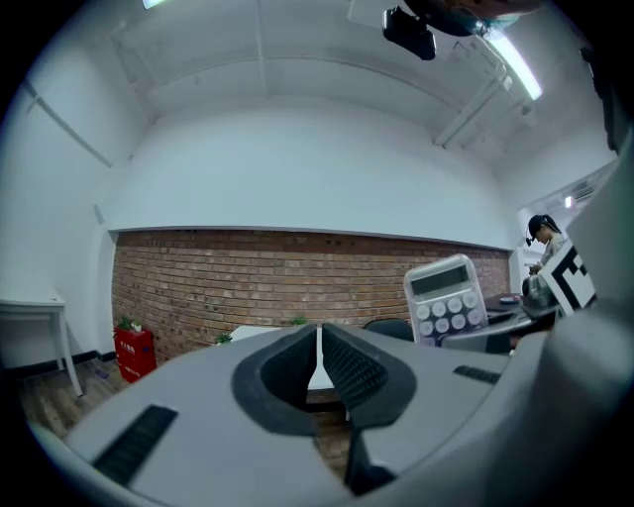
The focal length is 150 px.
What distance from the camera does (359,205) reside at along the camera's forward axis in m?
1.019

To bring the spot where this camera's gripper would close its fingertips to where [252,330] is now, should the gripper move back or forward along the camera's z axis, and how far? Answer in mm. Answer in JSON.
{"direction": "forward", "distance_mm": 736}

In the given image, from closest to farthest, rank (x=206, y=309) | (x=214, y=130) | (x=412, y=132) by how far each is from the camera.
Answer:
(x=206, y=309)
(x=214, y=130)
(x=412, y=132)

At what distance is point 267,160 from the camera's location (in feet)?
3.281

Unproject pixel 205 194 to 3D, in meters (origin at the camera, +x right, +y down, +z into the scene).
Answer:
(-0.811, -0.421, 0.903)

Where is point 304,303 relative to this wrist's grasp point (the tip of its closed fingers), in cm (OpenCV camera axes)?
(-9.3, 29.8, 87.9)

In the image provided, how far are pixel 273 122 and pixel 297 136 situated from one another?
0.306 meters

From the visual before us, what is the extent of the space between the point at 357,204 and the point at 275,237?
2.055 feet

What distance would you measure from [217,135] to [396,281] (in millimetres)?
2019

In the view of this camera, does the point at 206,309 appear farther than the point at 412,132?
No

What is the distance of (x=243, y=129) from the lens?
1.037 m

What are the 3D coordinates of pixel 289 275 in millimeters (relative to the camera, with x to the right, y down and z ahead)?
(-188, 163, 1014)

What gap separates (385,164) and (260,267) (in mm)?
1331

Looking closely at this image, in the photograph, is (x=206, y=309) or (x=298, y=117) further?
(x=298, y=117)

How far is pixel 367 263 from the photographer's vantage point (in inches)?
42.97

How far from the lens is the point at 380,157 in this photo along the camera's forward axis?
1139 mm

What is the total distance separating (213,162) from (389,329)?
73.21 inches

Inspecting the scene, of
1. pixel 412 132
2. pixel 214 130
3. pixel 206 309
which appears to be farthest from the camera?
pixel 412 132

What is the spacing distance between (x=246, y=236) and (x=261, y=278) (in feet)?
1.083

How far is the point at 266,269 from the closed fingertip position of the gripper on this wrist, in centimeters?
96.4

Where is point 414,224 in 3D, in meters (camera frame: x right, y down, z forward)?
(0.776, -0.223, 1.060)

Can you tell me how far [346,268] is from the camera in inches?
42.01

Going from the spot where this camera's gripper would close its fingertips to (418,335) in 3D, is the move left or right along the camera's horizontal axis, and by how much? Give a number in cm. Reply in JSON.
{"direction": "right", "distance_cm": 12.5}

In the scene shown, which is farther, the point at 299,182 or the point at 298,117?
the point at 298,117

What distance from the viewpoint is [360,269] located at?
3.535 ft

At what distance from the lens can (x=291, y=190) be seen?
0.978 meters

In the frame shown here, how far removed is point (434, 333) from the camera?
0.477 ft
